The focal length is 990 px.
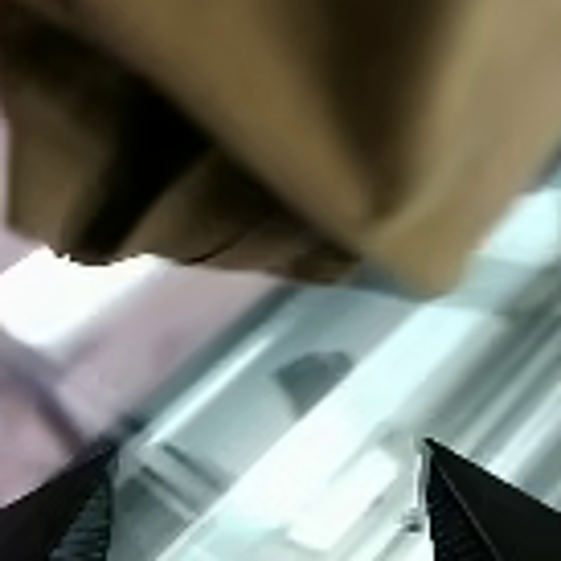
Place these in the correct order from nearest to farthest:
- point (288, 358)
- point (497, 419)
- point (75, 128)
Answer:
point (75, 128)
point (288, 358)
point (497, 419)

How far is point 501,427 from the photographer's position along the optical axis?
41.8cm

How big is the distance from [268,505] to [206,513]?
30mm

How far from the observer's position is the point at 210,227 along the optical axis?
9.66 inches

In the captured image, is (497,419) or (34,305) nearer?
(34,305)

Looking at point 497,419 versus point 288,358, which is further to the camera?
point 497,419

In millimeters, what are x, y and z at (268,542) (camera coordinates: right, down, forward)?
(-4, 88, 326)

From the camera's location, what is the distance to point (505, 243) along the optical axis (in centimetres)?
36.8

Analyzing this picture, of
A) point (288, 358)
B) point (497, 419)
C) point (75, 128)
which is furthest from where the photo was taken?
point (497, 419)

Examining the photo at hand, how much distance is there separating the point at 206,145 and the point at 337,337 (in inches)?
3.87

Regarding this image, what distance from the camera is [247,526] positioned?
1.023 ft

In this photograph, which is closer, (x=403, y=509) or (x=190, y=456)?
(x=190, y=456)

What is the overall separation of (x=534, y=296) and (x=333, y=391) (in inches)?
4.98

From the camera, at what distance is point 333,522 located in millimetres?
356

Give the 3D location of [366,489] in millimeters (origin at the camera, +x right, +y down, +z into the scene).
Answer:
(32, 78, 366)

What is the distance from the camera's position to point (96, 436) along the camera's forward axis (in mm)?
244

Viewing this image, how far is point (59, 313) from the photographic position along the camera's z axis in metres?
0.220

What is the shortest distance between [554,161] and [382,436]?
4.80 inches

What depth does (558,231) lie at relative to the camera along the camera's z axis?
1.308 feet

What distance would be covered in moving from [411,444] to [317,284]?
0.115 metres

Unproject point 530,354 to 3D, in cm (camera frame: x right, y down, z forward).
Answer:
(10.7, 3.2, 42.3)

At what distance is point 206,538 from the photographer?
0.297 metres

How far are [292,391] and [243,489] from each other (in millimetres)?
34
